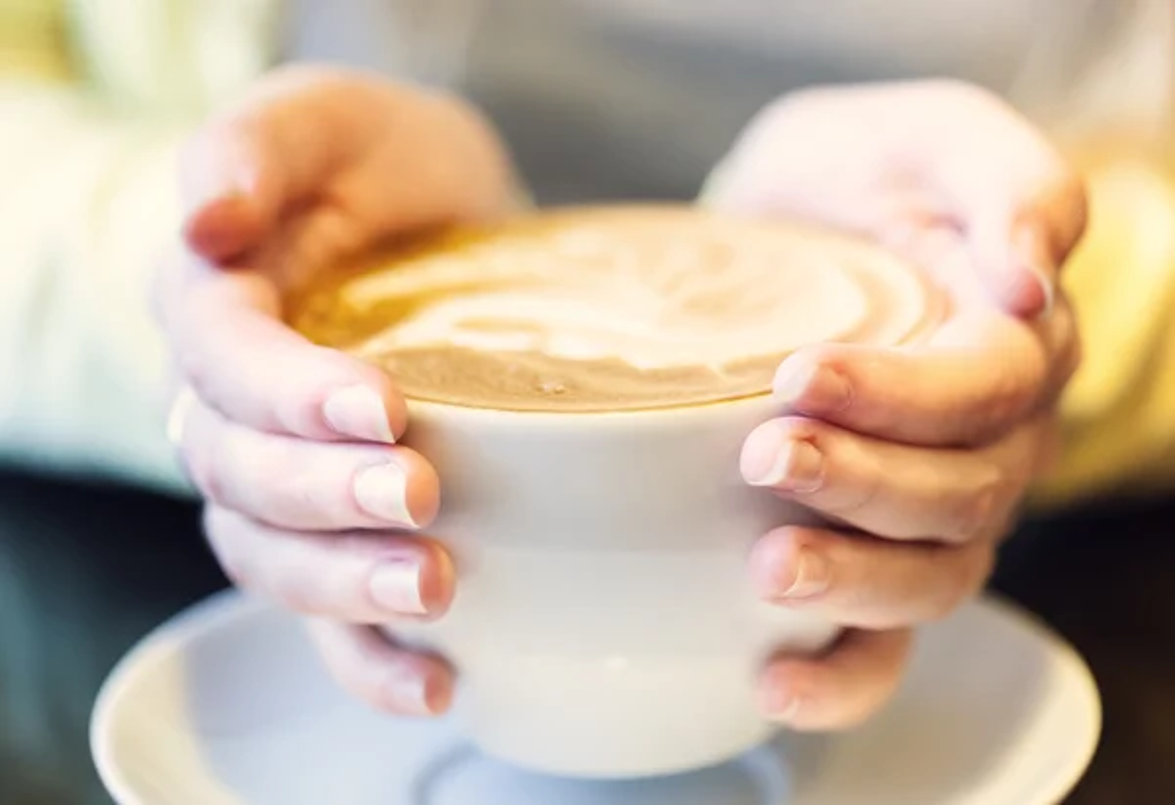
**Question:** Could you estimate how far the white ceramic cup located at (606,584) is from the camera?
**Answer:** About 36 centimeters from the camera.

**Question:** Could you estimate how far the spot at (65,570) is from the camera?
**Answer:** About 50 centimeters from the camera.

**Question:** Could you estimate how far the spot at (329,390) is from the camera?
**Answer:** About 36 centimeters from the camera.

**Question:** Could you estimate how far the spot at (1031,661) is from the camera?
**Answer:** About 43 centimeters from the camera.

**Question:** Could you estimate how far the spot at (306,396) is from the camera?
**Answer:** About 37 centimeters from the camera.

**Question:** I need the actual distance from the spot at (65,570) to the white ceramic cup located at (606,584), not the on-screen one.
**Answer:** Somewhere around 18 centimeters.

